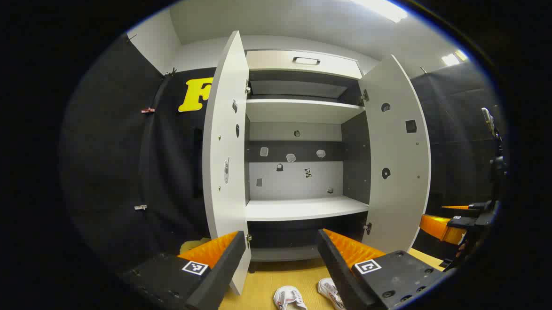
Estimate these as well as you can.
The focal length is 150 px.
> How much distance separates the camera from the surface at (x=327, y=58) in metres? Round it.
0.51
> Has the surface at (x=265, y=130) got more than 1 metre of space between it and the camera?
no
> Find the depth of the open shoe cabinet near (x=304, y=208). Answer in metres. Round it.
0.54
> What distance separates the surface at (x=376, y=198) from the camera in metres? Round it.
0.43
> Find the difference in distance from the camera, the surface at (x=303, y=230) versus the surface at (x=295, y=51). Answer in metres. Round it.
0.15
